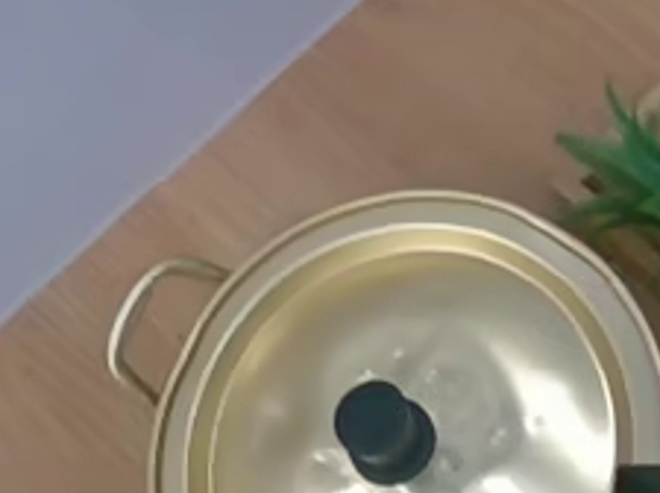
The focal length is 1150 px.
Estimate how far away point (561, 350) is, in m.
0.354
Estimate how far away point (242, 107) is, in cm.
52.2
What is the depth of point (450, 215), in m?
0.381
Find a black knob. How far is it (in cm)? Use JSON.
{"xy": [382, 432], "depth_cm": 33.0}
